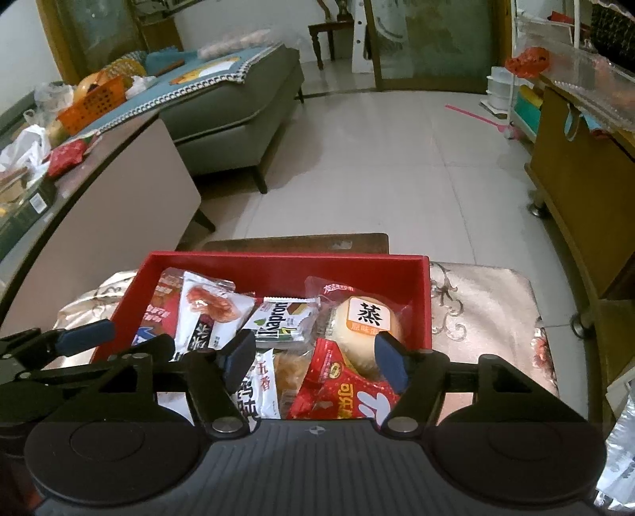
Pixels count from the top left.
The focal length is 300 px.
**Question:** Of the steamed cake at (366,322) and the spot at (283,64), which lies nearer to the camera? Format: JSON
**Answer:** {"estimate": "steamed cake at (366,322)"}

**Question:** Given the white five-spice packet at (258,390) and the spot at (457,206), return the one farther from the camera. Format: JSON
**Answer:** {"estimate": "spot at (457,206)"}

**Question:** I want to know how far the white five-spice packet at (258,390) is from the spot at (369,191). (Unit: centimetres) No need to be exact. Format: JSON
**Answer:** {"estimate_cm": 74}

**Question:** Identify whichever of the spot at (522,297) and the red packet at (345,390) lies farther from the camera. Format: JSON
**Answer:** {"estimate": "spot at (522,297)"}

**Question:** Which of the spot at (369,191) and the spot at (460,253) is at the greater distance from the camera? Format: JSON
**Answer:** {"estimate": "spot at (369,191)"}

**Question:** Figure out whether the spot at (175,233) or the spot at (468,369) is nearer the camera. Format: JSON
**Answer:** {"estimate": "spot at (468,369)"}

